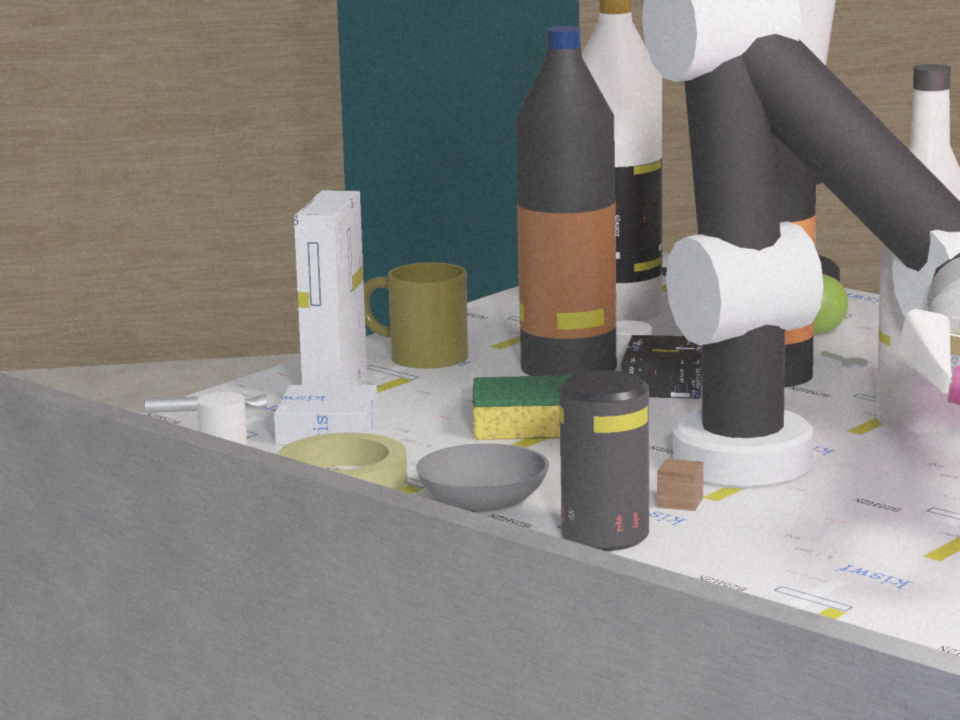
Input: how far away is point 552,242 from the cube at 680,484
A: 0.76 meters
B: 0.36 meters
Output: B
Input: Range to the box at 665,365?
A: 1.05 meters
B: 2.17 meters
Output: B
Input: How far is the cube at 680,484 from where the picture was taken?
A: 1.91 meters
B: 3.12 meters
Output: A
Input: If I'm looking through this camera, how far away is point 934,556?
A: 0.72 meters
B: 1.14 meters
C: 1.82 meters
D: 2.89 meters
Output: C
